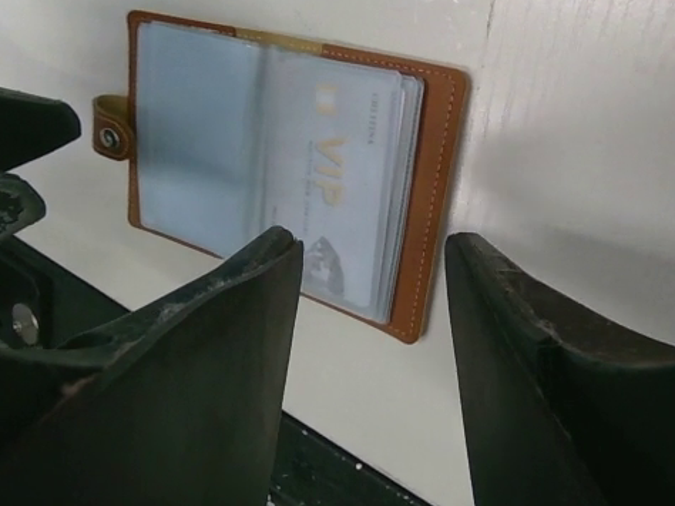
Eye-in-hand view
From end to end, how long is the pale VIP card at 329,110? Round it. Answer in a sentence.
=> Tip to tip, the pale VIP card at 329,110 measures about 0.09 m.
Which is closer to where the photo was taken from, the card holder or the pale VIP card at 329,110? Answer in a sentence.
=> For the card holder versus the pale VIP card at 329,110, closer to the camera is the pale VIP card.
